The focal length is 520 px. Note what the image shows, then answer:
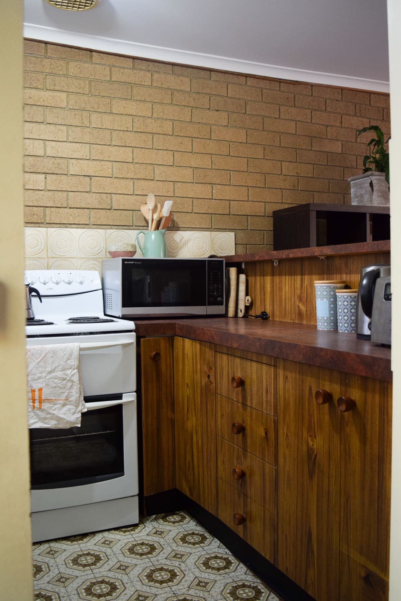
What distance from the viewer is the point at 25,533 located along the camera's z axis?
767 millimetres

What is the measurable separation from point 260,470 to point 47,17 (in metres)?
2.53

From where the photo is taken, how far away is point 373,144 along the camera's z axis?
3.90m

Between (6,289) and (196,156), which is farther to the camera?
(196,156)

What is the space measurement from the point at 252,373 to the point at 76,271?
4.79ft

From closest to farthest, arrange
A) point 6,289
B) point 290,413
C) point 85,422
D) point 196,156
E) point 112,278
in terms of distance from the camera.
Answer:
point 6,289 < point 290,413 < point 85,422 < point 112,278 < point 196,156

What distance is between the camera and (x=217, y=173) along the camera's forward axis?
342 centimetres

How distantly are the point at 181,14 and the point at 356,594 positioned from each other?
109 inches

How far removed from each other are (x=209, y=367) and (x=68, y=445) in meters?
0.70

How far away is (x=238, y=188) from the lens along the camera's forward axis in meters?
3.50

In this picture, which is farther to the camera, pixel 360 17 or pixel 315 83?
pixel 315 83

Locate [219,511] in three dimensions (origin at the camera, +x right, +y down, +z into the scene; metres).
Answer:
(0.08, 0.85, 2.10)

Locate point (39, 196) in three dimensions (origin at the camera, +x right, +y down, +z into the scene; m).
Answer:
(-0.90, -0.58, 2.92)

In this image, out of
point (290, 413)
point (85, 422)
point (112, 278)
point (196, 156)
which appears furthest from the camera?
point (196, 156)

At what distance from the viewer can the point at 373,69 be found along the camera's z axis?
144 inches

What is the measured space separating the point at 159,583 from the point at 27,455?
136 cm

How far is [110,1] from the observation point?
2.66 m

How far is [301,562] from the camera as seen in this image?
61.1 inches

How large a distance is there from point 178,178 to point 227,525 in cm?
209

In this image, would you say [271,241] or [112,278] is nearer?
[112,278]

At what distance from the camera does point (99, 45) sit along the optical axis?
305cm

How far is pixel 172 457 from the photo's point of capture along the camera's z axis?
8.07 feet

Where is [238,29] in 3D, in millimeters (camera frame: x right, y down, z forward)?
(219, -1565, 3025)
